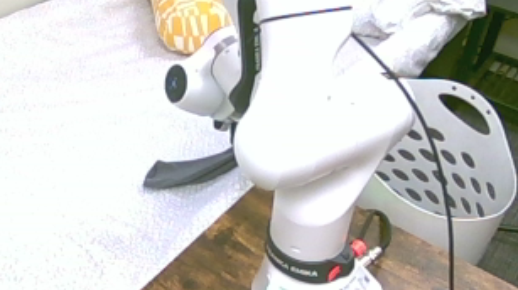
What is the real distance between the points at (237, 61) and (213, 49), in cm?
5.7
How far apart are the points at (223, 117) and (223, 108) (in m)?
0.024
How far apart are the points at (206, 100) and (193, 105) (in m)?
0.026
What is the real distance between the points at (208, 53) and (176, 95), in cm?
9.2
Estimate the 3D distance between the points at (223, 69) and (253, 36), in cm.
12.7
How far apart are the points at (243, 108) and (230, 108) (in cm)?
11.3
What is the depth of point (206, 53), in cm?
116.9
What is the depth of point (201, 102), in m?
1.185
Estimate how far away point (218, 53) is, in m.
1.159
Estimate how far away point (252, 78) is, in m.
1.084
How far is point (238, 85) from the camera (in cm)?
111.0
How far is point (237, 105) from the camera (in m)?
1.126
